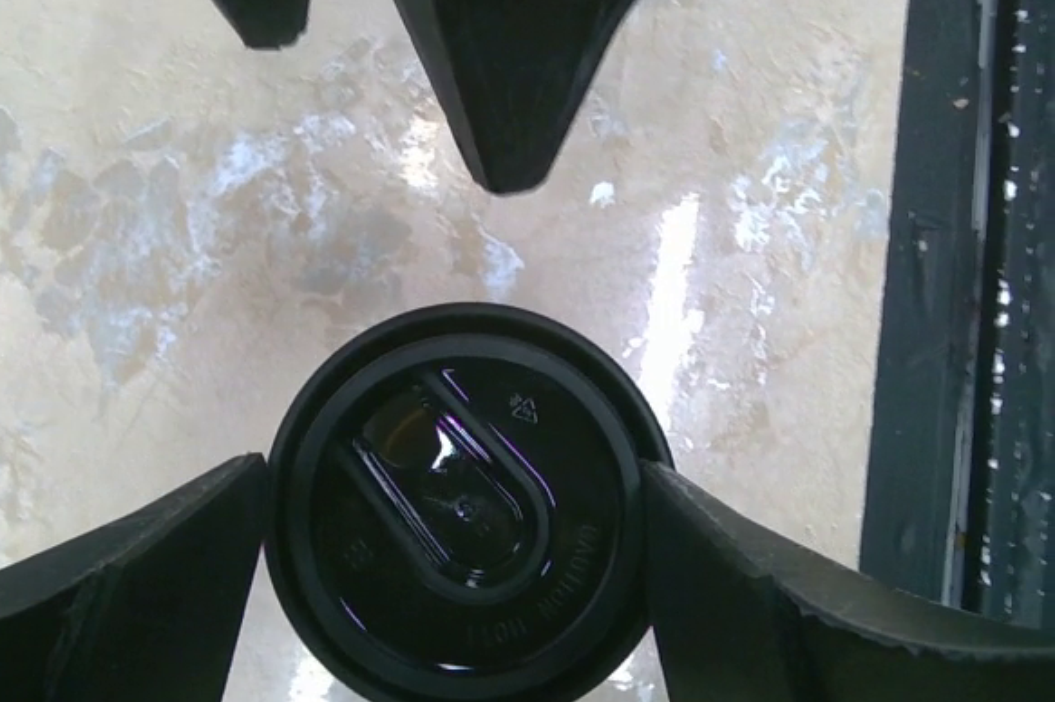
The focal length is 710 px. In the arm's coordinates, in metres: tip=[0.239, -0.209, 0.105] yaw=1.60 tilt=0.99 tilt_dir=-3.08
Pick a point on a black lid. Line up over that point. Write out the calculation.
Black lid: pixel (458, 547)
Where the gripper would land: (448, 480)
Offset right in the picture ≈ 0.003 m
Offset up in the picture ≈ -0.013 m
Picture right, in the arm's axes = (cos(yaw), sin(yaw)) = (cos(1.60), sin(1.60)) = (-0.029, 1.000)
Picture up, in the arm's axes = (-sin(yaw), cos(yaw)) = (-1.000, -0.029)
Move = offset right × picture right + offset up × picture up = 0.003 × (-0.029, 1.000) + (-0.013) × (-1.000, -0.029) = (0.013, 0.003) m
Goal = tip + move = (0.239, -0.209) + (0.013, 0.003) = (0.252, -0.206) m
Length of the move = √(0.013² + 0.003²) = 0.013 m
Already lined up (within 0.02 m)? 0.013 < 0.02, so yes
